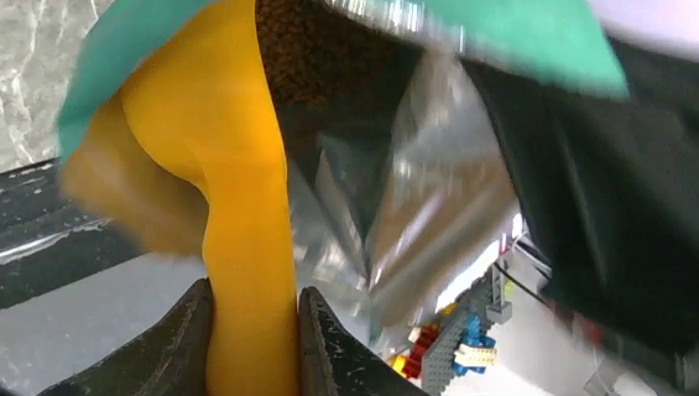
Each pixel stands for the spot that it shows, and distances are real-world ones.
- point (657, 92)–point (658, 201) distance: 0.9 inches
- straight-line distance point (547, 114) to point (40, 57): 13.7 inches
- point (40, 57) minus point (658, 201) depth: 9.2 inches
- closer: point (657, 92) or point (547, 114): point (657, 92)
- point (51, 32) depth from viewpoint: 13.8 inches
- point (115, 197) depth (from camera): 5.8 inches
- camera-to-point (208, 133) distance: 5.5 inches
